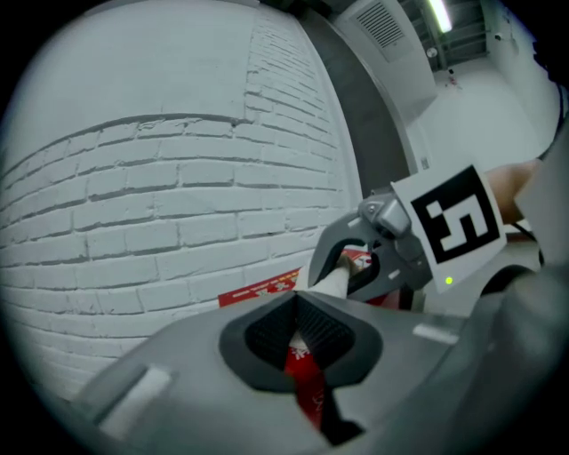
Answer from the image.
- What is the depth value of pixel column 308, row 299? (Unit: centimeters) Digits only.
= 9.5
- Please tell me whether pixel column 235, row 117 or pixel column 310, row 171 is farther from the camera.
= pixel column 310, row 171
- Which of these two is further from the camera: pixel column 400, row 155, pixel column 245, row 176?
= pixel column 400, row 155
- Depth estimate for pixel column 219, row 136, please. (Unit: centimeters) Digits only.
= 27.1
